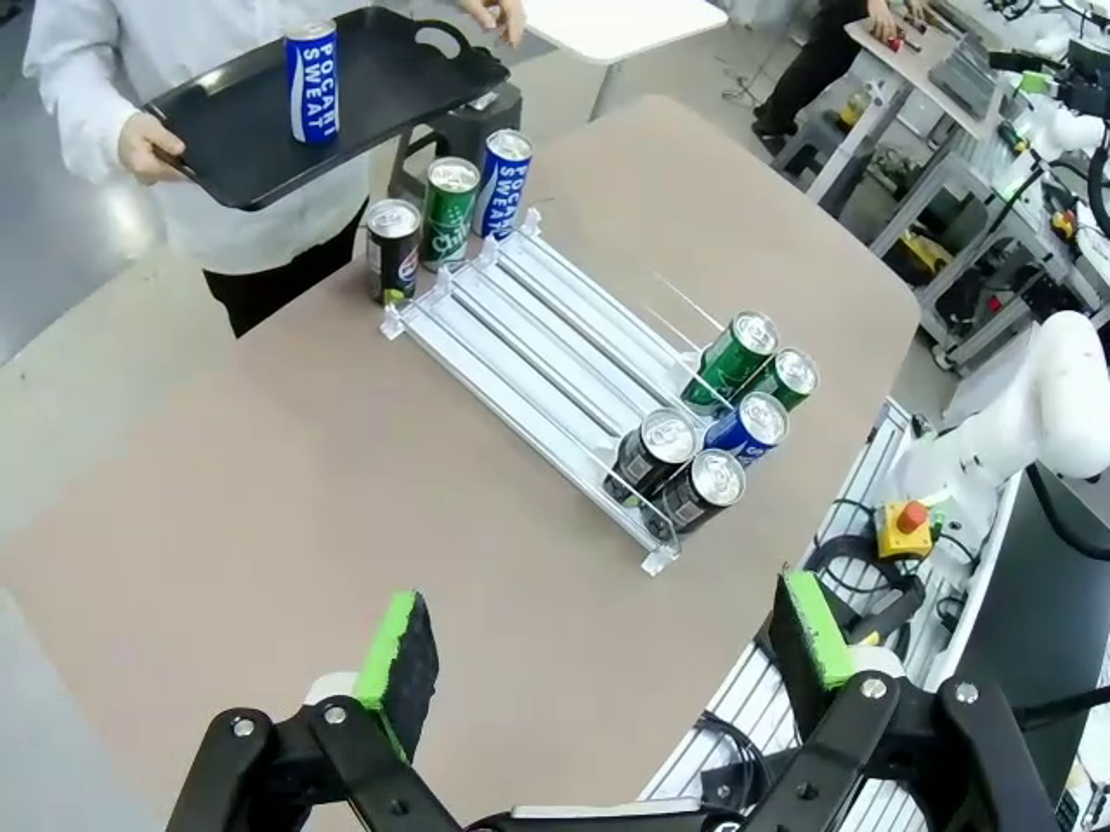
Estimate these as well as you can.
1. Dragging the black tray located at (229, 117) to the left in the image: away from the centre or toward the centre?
away from the centre
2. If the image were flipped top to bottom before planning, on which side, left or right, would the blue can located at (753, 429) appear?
right
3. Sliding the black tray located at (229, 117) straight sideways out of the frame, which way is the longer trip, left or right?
right
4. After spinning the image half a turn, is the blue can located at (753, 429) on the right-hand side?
no
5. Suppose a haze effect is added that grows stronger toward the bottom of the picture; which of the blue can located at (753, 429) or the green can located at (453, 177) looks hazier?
the blue can
